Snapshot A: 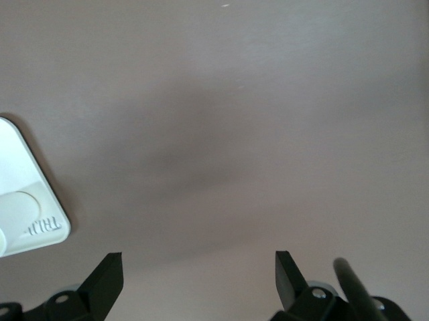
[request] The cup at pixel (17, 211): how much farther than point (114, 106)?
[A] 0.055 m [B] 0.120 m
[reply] A
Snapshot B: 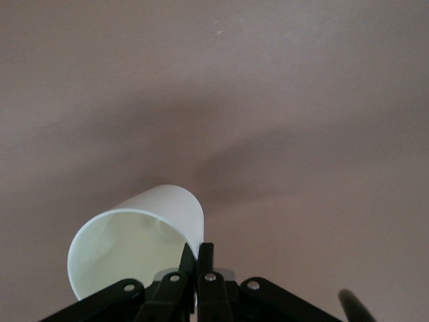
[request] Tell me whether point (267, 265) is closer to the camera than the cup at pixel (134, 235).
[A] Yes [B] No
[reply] B
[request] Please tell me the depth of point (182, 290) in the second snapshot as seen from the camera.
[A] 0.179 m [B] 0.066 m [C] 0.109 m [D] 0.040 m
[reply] C
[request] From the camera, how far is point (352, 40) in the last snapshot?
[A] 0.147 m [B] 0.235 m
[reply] B
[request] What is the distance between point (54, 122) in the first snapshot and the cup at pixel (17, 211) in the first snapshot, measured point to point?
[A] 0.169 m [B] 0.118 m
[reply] A
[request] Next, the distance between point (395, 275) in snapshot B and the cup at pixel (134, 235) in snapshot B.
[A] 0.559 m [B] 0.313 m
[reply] B
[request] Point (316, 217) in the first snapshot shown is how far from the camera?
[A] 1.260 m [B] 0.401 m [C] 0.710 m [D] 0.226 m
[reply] B
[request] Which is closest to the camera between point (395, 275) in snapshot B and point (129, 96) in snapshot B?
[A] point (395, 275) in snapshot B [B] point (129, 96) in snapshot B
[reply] B
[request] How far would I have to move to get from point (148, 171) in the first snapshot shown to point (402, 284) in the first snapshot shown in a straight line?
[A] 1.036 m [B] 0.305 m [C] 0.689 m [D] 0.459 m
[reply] D
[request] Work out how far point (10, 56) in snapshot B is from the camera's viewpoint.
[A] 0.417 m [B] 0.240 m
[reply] B
